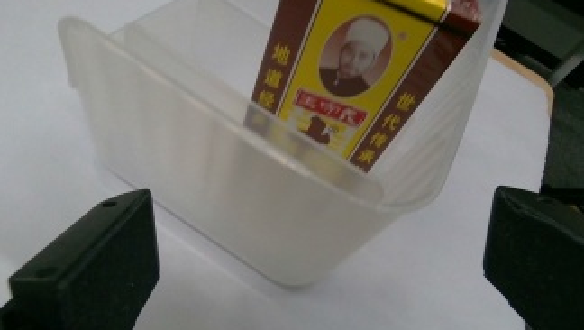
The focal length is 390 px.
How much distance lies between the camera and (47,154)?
0.188m

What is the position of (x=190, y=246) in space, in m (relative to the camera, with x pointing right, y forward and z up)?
(-0.048, 0.183, -0.038)

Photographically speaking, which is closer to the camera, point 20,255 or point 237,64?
point 20,255

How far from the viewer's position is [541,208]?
7.8 cm

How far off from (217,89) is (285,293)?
9.9 cm

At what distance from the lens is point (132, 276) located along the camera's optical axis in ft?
0.260

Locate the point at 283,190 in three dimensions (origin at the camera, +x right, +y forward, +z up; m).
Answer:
(-0.003, 0.121, -0.008)

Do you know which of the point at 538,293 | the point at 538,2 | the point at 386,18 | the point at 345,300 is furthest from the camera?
the point at 538,2

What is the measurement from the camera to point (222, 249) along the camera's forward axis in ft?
0.614

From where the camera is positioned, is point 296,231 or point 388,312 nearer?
point 296,231

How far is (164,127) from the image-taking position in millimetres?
132

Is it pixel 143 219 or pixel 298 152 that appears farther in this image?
pixel 298 152

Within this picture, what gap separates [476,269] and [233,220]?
159mm

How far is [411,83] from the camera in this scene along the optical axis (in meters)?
0.140

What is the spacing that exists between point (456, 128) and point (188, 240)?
0.127 meters

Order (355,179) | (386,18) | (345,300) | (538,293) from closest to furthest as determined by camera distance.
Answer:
(538,293), (386,18), (355,179), (345,300)

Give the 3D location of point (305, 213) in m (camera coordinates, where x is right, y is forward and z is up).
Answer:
(0.004, 0.125, -0.016)

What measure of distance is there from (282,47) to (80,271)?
0.101 meters

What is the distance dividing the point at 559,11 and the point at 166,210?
69.42 inches

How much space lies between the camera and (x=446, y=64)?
0.435 feet

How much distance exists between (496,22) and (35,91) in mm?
254

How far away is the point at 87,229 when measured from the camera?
72 millimetres

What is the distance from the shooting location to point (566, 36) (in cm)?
151.2
